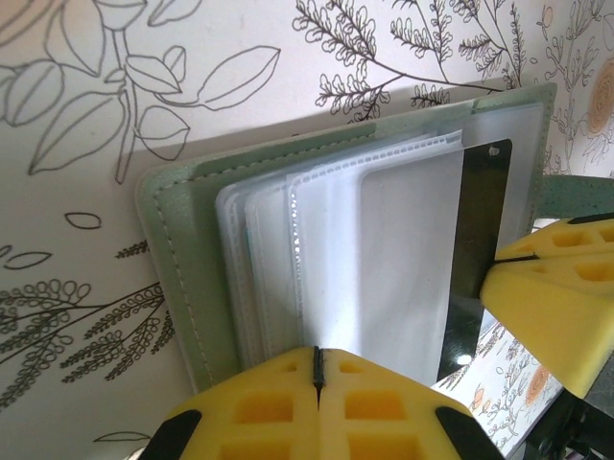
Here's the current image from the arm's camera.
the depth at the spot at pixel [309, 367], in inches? 3.1 in
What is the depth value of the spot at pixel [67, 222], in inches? 2.5 in
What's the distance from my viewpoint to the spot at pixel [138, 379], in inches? 3.1 in
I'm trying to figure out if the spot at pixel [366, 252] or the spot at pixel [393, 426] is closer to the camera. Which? The spot at pixel [393, 426]
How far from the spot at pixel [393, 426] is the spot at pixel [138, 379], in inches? 2.1 in
